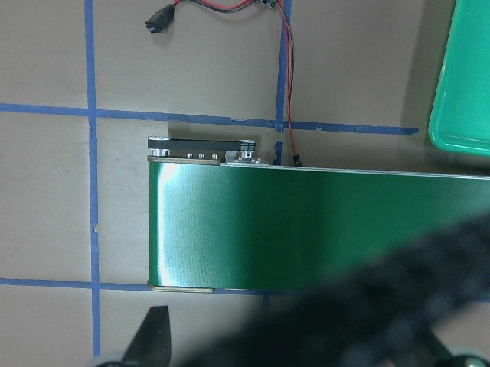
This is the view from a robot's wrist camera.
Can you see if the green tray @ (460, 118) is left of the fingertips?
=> No.
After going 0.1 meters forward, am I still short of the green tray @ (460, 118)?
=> Yes.
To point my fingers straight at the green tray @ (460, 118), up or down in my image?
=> Up.
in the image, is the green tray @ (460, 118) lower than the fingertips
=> No.
